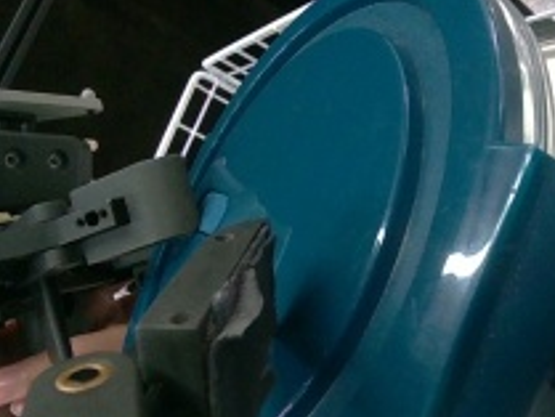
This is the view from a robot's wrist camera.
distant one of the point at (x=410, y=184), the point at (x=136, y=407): point at (x=410, y=184)
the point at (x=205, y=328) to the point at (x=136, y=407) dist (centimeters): 1.3
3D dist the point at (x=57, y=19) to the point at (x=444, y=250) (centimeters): 117.1
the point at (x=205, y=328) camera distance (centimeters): 7.7
